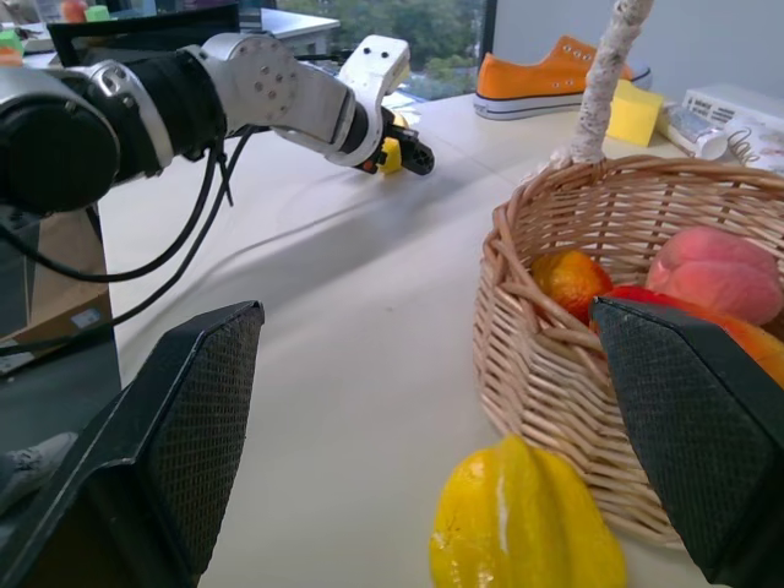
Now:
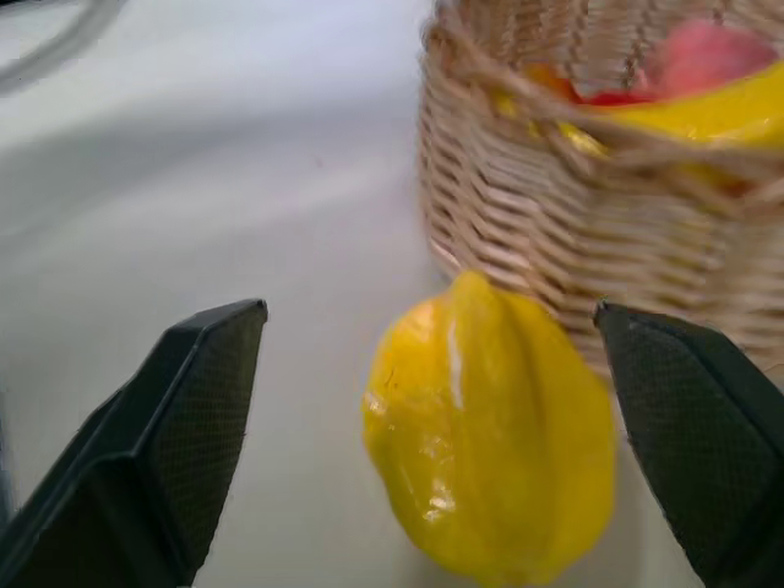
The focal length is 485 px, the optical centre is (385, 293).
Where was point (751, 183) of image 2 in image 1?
hidden
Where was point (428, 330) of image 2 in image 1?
[481, 483]
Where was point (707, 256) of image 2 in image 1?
hidden
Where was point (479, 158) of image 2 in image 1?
[524, 351]
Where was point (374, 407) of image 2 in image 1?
[441, 546]
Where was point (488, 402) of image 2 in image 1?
[527, 551]
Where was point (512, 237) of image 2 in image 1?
[549, 410]
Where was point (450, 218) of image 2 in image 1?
[499, 383]
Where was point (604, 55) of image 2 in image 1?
[629, 240]
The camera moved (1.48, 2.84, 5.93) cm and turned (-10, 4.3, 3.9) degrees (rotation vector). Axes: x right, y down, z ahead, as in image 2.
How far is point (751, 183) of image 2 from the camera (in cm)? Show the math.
Match in image 1: hidden, so can't triangulate
Depth ≈ 11.6 cm
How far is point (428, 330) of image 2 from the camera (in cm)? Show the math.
Match in image 1: (481, 483)
Lens distortion: small
Without the rotation = (481, 483) rotated by (10, -4.3, -3.9) degrees = (449, 384)
Disparity in y = 384 - 330 = 54 px
Pixels from centre = 384 - 293 = 91 px
Depth = (focal length × move down - pixels from centre × move ahead) / disparity = (485 × 2.84 - 91 × 5.93) / 54 = (1377.4 - 539.63) / 54 = 837.77 / 54 = 15.5 cm
